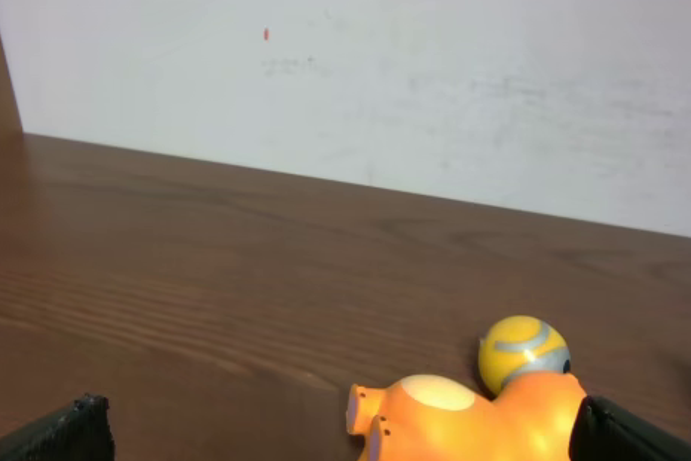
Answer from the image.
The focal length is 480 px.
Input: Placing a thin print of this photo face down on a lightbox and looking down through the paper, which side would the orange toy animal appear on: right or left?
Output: left
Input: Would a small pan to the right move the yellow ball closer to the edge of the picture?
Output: no
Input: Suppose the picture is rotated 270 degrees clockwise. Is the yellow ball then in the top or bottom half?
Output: top
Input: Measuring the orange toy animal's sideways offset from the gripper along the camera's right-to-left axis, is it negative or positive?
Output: negative
